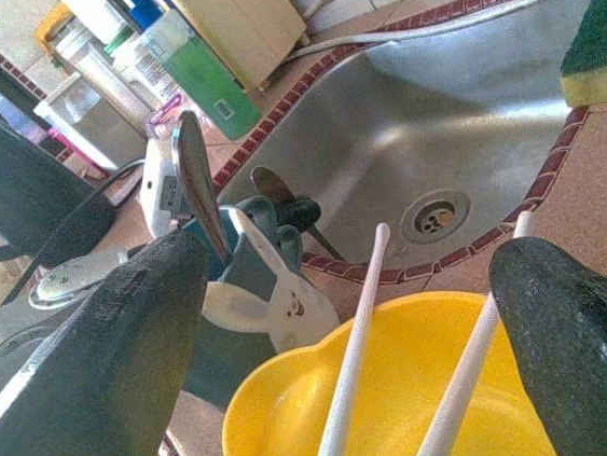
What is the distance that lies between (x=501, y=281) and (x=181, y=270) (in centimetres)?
6.9

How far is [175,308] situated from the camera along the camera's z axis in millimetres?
81

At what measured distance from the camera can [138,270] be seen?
7.6 cm

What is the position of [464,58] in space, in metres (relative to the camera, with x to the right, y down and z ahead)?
(0.176, -0.186, 0.469)

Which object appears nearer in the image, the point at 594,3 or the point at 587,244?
the point at 587,244

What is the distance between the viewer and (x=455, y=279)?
0.220 metres

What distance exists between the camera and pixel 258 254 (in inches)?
7.21

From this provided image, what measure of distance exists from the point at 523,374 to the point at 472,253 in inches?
5.63

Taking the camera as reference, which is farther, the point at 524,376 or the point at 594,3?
the point at 594,3

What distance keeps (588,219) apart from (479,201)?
283 mm

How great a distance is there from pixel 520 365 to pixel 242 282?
0.111 meters

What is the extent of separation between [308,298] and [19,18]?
1.100 m

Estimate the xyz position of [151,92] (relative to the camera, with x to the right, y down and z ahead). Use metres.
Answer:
(-0.301, -0.270, 0.868)

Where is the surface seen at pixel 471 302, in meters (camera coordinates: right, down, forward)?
(0.053, 0.023, 0.135)

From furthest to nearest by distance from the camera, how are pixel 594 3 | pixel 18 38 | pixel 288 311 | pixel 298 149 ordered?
pixel 18 38 > pixel 298 149 > pixel 594 3 > pixel 288 311

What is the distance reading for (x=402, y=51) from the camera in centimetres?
51.5

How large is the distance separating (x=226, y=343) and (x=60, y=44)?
40.47 inches

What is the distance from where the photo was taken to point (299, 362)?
0.164m

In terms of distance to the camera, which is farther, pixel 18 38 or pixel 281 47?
pixel 18 38

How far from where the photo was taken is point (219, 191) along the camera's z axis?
548 millimetres

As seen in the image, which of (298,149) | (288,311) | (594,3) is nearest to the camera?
(288,311)

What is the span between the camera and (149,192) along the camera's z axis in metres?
0.272

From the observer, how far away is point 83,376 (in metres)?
0.058
